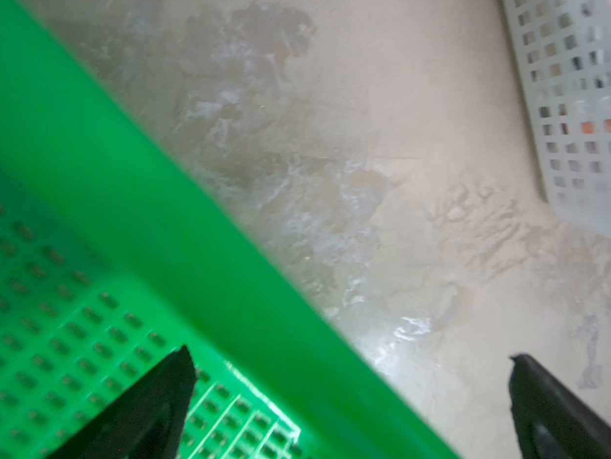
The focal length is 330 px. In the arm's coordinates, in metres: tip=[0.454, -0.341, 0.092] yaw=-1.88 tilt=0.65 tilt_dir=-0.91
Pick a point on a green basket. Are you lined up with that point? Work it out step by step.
Green basket: at (74, 263)
Spot straight below the gripper: (288, 308)
Gap right in the image ≈ -0.083 m
Gap up in the image ≈ 0.026 m
Image right, in the arm's axes = (cos(yaw), sin(yaw)) = (cos(-1.88), sin(-1.88)) = (-0.304, -0.953)
Image up, in the arm's axes = (-sin(yaw), cos(yaw)) = (0.953, -0.304)
Move = gap right × image right + gap up × image up = -0.083 × (-0.304, -0.953) + 0.026 × (0.953, -0.304) = (0.050, 0.071) m
New position = tip + move = (0.454, -0.341) + (0.050, 0.071) = (0.504, -0.270) m
Distance to move = √(0.050² + 0.071²) = 0.087 m
Lined up (within 0.02 m)? 0.087 ≥ 0.02, so no
